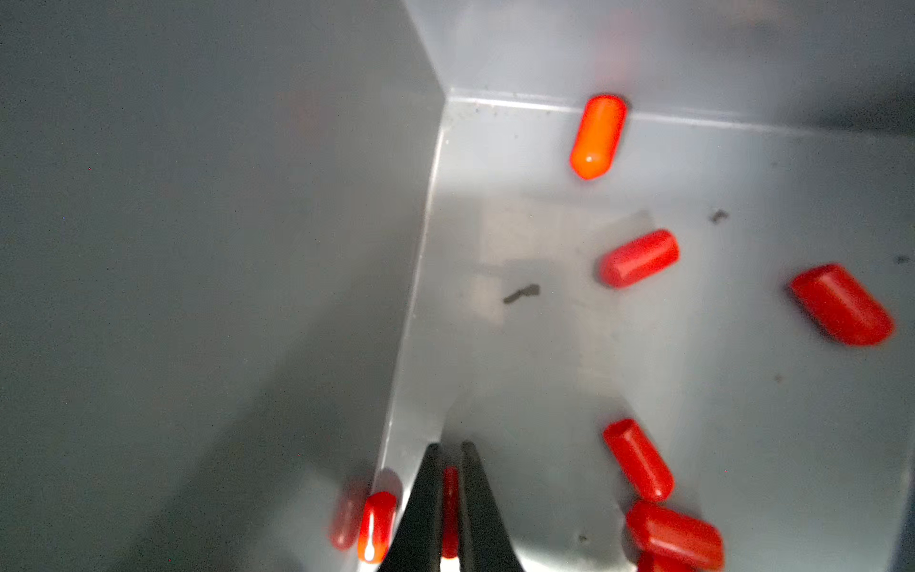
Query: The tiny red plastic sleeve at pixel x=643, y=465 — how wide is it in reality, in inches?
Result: Something like 0.4 in.
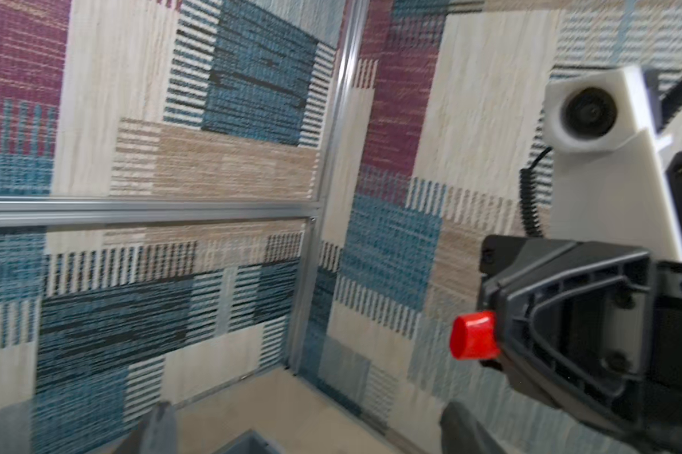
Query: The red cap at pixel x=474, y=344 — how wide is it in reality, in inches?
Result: Something like 0.5 in.
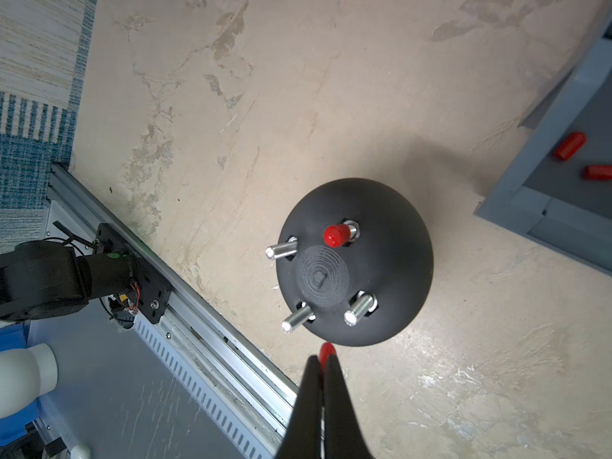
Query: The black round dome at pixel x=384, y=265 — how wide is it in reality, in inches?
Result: Something like 3.4 in.
